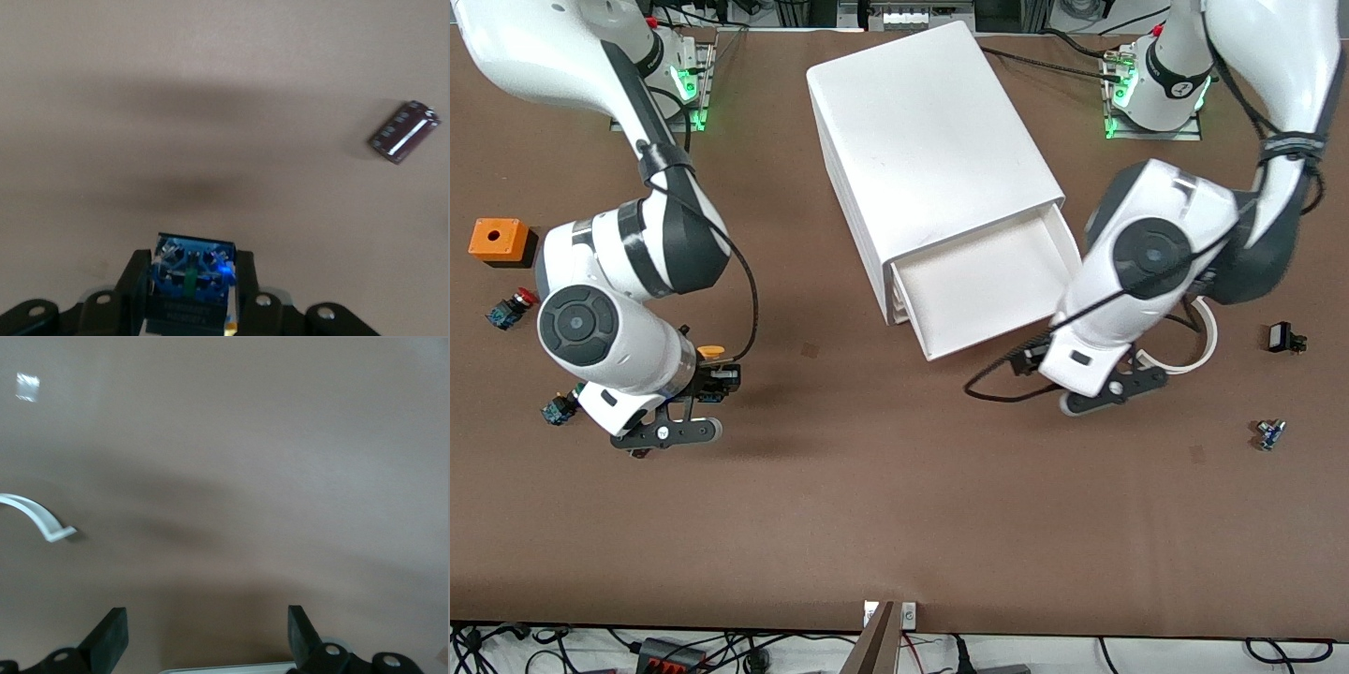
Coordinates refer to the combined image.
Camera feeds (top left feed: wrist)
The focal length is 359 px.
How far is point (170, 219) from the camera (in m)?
0.34
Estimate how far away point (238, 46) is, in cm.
31.1
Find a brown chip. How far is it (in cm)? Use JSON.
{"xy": [405, 131], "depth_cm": 29.9}
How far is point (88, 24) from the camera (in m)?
0.31
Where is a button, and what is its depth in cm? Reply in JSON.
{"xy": [190, 262], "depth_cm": 15.0}
